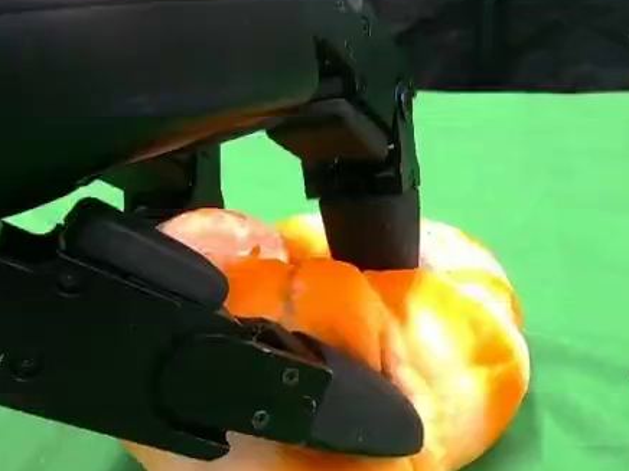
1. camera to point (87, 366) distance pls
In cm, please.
In this image, the depth of point (87, 366) is roughly 8.6 cm.
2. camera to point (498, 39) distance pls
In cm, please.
In this image, the depth of point (498, 39) is roughly 95.0 cm.
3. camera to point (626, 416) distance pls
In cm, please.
In this image, the depth of point (626, 416) is roughly 16.9 cm.
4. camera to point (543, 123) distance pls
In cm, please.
In this image, the depth of point (543, 123) is roughly 40.2 cm.
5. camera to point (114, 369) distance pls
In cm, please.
In this image, the depth of point (114, 369) is roughly 8.8 cm.
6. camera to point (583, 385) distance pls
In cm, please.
In this image, the depth of point (583, 385) is roughly 18.3 cm.
